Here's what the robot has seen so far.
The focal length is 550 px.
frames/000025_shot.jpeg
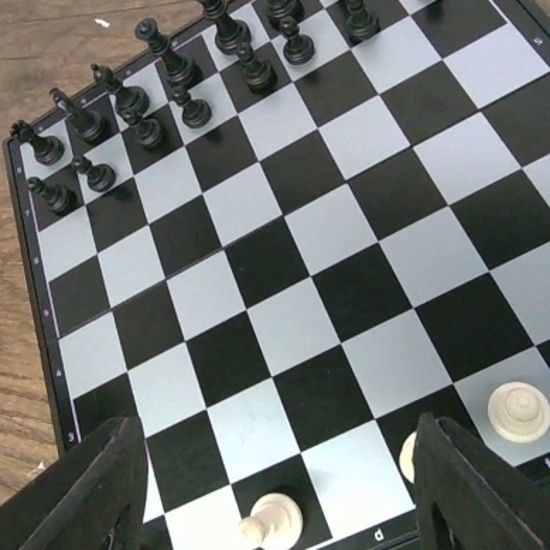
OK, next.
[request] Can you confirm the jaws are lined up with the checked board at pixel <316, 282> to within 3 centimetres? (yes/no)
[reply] no
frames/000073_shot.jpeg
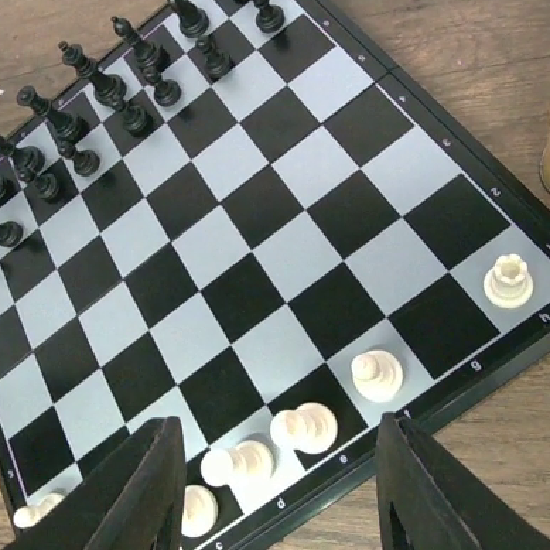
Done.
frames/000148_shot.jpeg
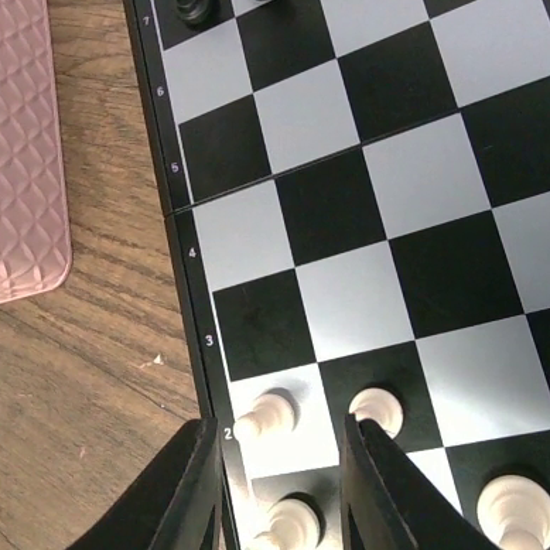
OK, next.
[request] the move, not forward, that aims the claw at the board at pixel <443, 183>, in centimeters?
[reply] 5.0 centimetres right, 2.0 centimetres up
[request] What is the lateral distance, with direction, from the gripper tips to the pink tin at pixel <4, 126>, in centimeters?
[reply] 10.9 centimetres left
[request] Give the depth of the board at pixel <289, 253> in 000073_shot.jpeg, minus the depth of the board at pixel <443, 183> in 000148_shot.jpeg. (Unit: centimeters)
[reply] 8.6 centimetres
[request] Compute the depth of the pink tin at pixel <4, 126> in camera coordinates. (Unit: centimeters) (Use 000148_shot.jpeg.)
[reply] 21.8 centimetres
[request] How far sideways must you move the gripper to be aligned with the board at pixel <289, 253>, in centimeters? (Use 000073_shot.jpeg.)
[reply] 0.5 centimetres right
